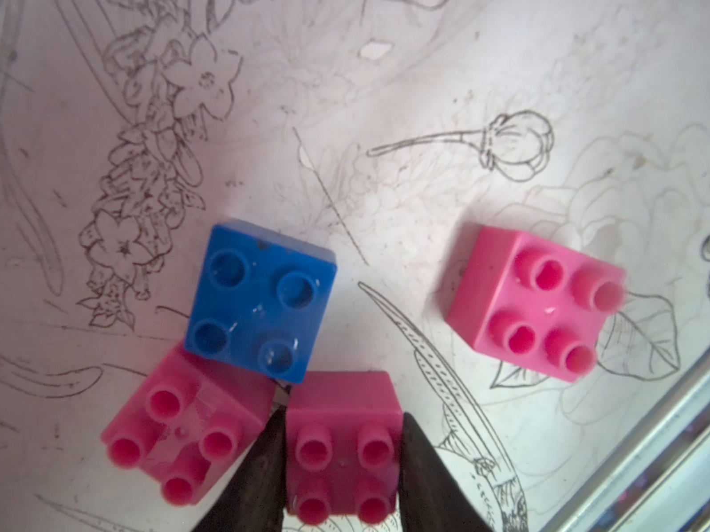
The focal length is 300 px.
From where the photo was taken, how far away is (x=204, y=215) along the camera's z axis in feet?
0.285

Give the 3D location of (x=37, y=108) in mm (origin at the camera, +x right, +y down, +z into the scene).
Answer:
(-88, -41, 78)

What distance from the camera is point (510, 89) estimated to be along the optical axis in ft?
0.287

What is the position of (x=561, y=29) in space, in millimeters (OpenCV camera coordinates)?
(58, -63, 86)

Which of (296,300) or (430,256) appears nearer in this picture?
(296,300)

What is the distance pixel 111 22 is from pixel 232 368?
0.094 metres

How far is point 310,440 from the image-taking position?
0.076m

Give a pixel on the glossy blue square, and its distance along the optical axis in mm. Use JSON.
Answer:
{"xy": [260, 309], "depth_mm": 73}

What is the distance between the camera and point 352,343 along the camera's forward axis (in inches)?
3.85

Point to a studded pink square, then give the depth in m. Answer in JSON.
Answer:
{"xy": [343, 441], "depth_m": 0.080}

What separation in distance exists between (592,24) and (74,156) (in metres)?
0.151

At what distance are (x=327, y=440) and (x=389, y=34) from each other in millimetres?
103

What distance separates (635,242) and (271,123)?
0.391ft

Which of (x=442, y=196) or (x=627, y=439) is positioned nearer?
(x=442, y=196)

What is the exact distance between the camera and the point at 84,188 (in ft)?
0.272

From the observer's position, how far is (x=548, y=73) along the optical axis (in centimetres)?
8.7

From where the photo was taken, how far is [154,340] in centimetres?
9.2

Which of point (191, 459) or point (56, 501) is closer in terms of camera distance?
point (191, 459)

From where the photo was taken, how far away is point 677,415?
0.367ft
